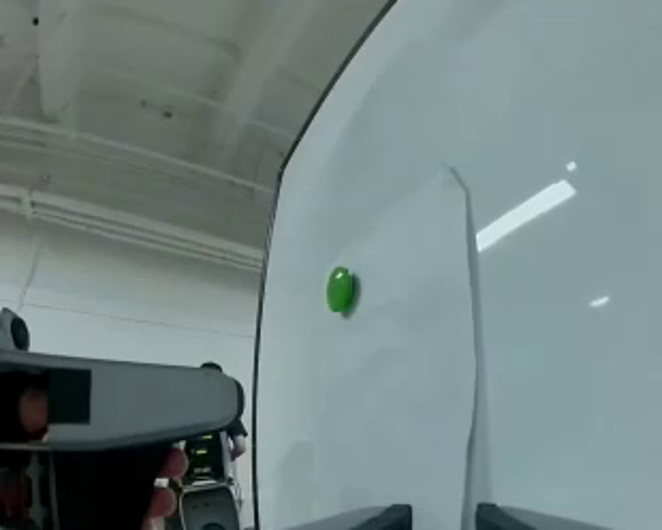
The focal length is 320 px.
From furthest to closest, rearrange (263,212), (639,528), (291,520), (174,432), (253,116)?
(263,212) → (253,116) → (291,520) → (174,432) → (639,528)

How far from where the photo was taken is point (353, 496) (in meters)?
0.150

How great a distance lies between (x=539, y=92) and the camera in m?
0.105

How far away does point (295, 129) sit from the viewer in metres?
3.148

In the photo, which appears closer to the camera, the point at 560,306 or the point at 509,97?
the point at 560,306

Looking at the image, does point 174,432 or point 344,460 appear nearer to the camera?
point 174,432

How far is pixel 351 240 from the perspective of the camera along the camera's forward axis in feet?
0.751

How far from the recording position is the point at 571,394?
6.3 cm

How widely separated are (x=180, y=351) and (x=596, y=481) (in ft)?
10.386

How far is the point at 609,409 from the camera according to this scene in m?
0.052

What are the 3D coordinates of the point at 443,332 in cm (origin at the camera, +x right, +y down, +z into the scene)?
(4.3, 2.6, 11.9)

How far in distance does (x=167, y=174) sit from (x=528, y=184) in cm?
348.9

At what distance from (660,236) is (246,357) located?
10.558 ft

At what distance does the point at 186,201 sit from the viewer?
3.185m

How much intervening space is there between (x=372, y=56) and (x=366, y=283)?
10.21 inches

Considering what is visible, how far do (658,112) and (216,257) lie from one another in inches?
130.31

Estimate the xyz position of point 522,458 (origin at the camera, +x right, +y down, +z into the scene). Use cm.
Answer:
(5.2, 5.5, 7.0)

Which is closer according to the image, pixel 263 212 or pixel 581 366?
pixel 581 366

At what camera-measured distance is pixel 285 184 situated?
1.751 ft

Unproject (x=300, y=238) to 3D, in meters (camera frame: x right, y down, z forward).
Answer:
(-0.032, -0.028, 0.358)

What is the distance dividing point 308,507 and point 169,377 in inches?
6.21

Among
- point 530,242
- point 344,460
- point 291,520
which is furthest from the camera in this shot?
point 291,520

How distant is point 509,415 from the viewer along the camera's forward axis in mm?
79
